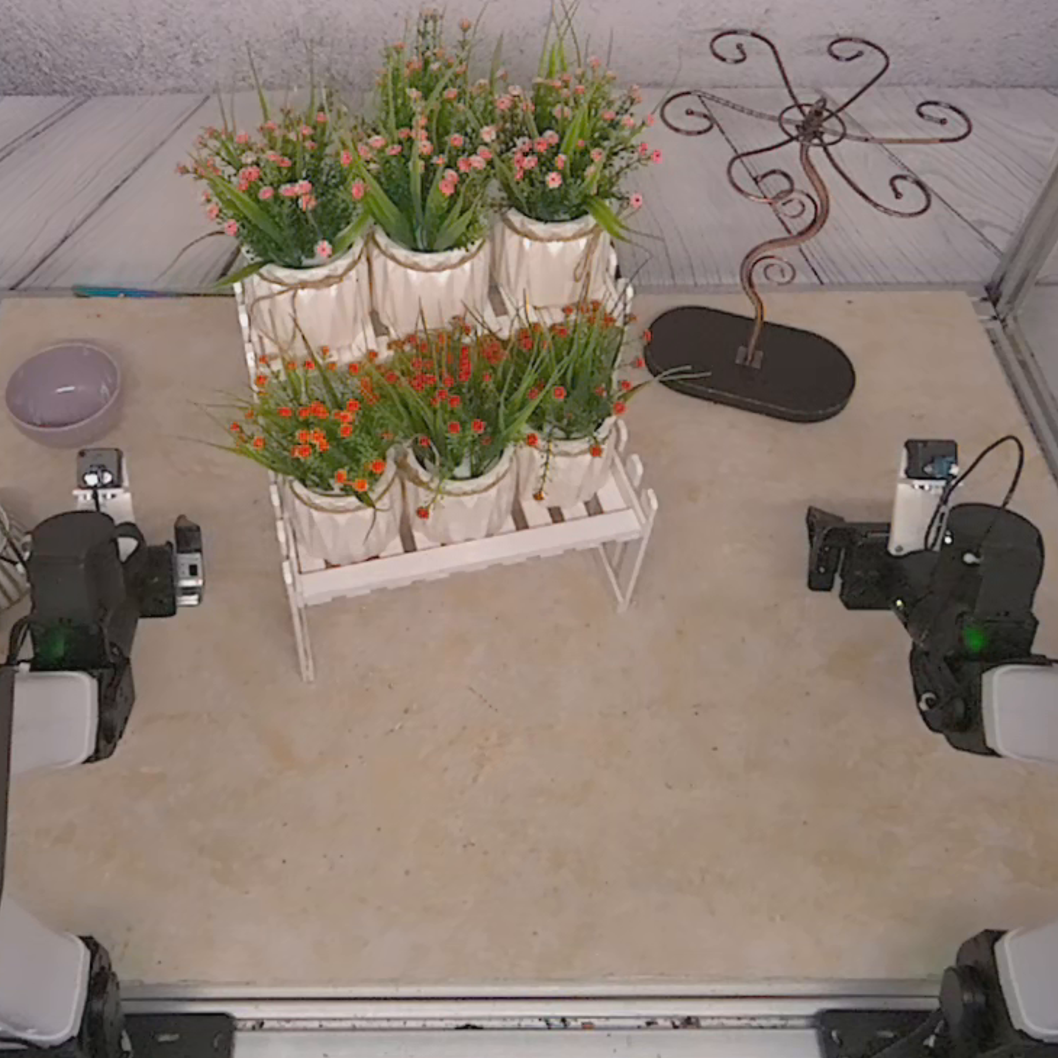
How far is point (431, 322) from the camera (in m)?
0.782
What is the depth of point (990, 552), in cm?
71.8
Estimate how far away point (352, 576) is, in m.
0.851
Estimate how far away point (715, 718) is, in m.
0.919
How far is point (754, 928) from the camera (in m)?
0.812
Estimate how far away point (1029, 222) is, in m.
1.183
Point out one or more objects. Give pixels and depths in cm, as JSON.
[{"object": "red flower plant near stand", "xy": [452, 400], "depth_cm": 76.6}, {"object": "red flower potted plant", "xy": [568, 444], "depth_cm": 83.2}, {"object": "white wooden slatted rack", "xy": [609, 531], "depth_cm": 88.0}, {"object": "orange flower potted plant", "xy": [325, 425], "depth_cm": 75.8}, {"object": "purple ceramic bowl", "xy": [63, 396], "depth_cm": 111.6}, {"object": "bronze wire scroll stand", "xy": [722, 360], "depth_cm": 114.1}]
